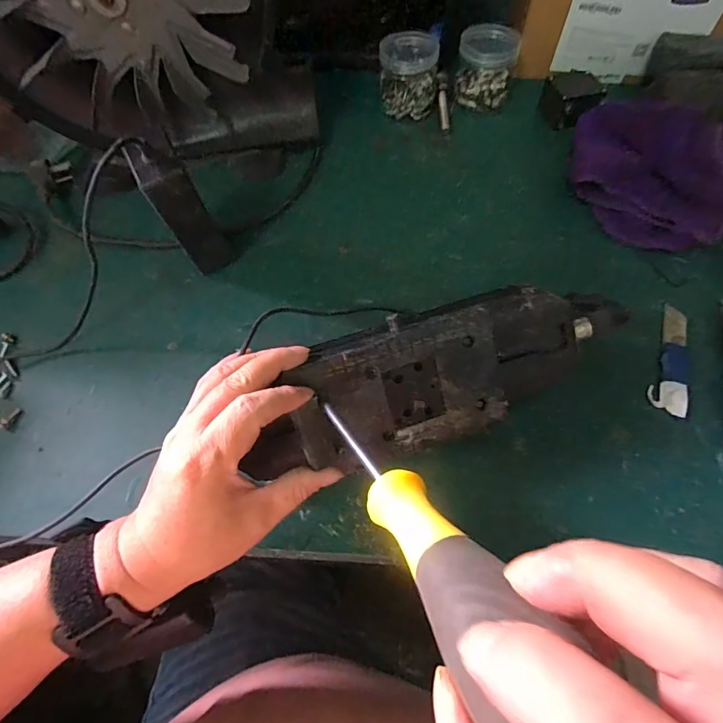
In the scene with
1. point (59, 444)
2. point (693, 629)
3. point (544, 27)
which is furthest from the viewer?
point (544, 27)

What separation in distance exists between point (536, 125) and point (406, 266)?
0.253 meters

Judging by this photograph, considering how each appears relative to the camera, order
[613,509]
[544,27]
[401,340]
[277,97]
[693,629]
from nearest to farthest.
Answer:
1. [693,629]
2. [401,340]
3. [613,509]
4. [277,97]
5. [544,27]

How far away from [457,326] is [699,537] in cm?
21.9

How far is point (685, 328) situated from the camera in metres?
0.363

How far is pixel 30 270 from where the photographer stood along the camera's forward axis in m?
0.415

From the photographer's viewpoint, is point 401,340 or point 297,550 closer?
point 401,340

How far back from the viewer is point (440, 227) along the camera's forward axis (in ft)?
1.380

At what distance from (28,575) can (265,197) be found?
38.4cm

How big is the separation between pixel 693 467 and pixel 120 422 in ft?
1.392

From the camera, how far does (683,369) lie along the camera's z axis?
1.131 ft

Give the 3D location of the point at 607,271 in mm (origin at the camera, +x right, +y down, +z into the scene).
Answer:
(221, -81, 392)

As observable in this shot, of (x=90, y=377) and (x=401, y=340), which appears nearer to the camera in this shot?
(x=401, y=340)

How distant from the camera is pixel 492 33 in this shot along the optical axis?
1.509 feet

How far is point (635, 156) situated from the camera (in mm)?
398

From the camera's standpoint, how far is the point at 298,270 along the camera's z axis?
0.402 meters

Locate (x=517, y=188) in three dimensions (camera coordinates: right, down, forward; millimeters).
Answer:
(157, -174, 437)

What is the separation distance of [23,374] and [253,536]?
27.3cm

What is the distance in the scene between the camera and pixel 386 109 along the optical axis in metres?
0.501

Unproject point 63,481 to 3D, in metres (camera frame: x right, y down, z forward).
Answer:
(-0.218, 0.088, 0.320)

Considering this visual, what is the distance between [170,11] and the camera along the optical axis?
0.357 metres

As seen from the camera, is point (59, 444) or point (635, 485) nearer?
point (635, 485)

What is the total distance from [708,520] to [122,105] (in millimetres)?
590
